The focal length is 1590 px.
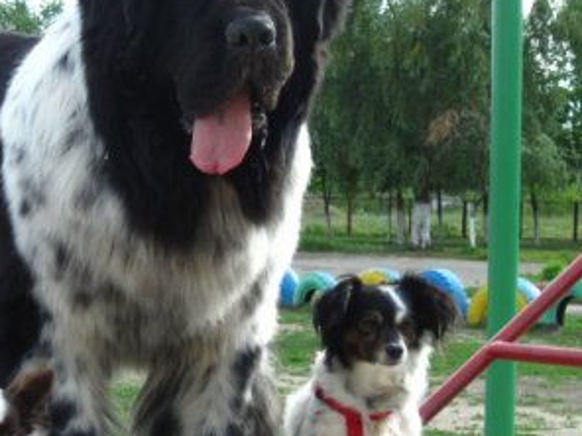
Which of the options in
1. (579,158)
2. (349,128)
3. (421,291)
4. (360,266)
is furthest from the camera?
(579,158)

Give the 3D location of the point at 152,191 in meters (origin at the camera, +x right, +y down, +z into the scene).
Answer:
(-0.26, -0.05, 2.98)

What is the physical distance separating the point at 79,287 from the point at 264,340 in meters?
0.45

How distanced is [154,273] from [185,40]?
1.59 feet

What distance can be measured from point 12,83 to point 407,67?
27.5 meters

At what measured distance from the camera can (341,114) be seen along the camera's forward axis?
3153cm

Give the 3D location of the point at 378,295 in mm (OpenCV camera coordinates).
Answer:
(183, 163, 3361)

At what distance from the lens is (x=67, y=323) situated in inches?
121

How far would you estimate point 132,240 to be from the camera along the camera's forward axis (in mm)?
3012

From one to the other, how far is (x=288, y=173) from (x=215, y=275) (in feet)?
0.86

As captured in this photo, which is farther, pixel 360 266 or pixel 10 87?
pixel 360 266

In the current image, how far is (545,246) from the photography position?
38223 mm

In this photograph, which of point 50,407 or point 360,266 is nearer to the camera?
point 50,407

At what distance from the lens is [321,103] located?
3213 centimetres

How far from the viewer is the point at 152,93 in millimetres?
2945

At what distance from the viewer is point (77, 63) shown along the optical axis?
313 centimetres

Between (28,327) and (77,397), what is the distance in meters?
0.17

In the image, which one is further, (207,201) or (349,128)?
(349,128)

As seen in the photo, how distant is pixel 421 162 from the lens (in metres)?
31.4

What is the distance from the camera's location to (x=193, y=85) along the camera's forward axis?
2814 millimetres

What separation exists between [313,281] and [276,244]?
43.8 feet

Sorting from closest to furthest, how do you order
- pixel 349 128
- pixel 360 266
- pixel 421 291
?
pixel 421 291 < pixel 360 266 < pixel 349 128

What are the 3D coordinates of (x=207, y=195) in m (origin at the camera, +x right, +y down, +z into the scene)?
(-0.16, -0.04, 3.01)
